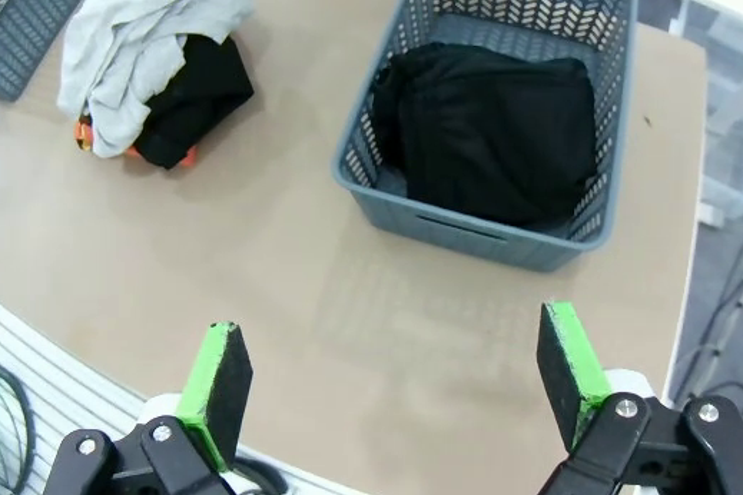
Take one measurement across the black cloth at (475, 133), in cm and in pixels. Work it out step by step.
Physical size ≈ 19.4 cm
Edge pixels: (374, 121), (595, 148)
Apparent size = √((595 − 374)² + (148 − 121)²) = 223 px
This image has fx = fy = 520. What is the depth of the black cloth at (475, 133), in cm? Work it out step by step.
Distance = focal length × physical size ÷ apparent size = 520 × 19.4 ÷ 223 = 45.2 cm
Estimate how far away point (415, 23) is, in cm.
52.5
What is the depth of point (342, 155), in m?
0.409
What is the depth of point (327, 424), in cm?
44.8
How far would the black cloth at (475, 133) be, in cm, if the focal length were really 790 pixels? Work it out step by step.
Distance = focal length × physical size ÷ apparent size = 790 × 19.4 ÷ 223 = 68.7 cm
